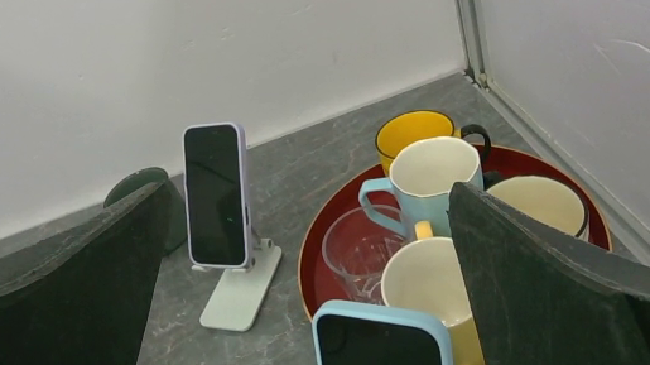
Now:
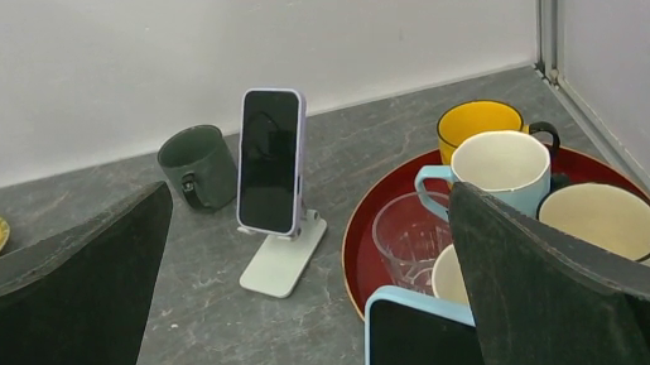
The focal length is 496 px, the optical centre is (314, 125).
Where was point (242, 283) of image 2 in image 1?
[203, 322]
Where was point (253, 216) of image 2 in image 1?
[205, 253]
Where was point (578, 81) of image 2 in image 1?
[504, 82]
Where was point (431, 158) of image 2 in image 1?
[373, 172]
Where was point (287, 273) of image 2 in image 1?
[246, 305]
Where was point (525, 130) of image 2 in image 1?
[457, 134]
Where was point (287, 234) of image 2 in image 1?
[241, 266]
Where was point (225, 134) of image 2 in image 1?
[171, 175]
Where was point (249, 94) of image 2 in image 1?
[188, 131]
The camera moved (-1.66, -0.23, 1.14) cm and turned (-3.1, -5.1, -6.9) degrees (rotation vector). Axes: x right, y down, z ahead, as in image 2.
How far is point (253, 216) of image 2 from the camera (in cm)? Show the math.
In image 1: (205, 253)
Lens distortion: small
Without the rotation = (205, 253) rotated by (3.1, 5.1, 6.9) degrees = (239, 212)
Disparity in x = 239 - 253 = -14 px
Pixels from centre = 239 - 314 = -75 px
Depth = (focal length * move right - pixels from centre * move ahead) / disparity = (496 * (-1.66) - (-75) * 1.14) / (-14) = (-823.36 - (-85.5)) / (-14) = -737.86 / (-14) = 52.7 cm
